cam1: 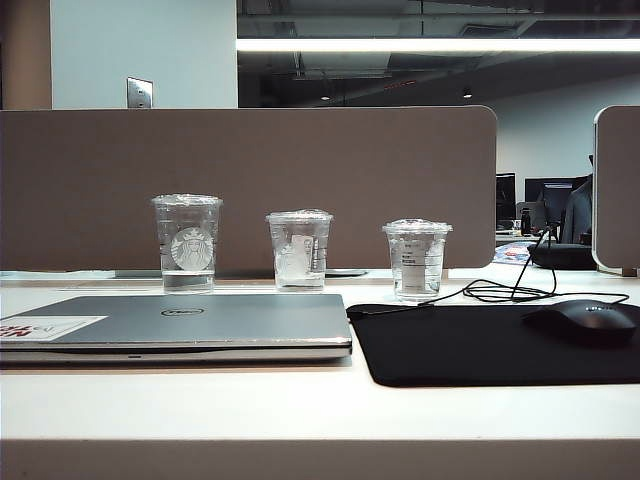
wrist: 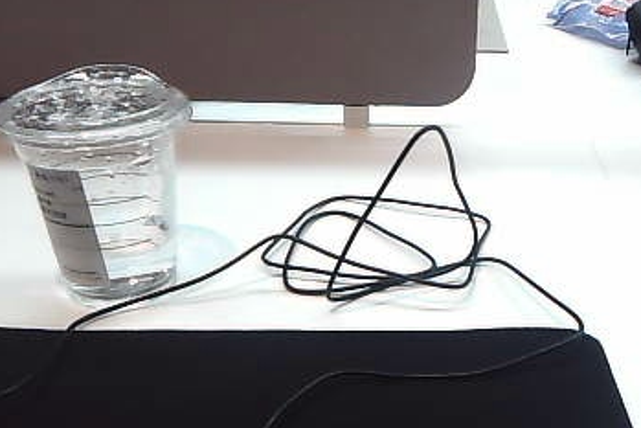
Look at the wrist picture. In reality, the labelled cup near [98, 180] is seventy-five millimetres wide.
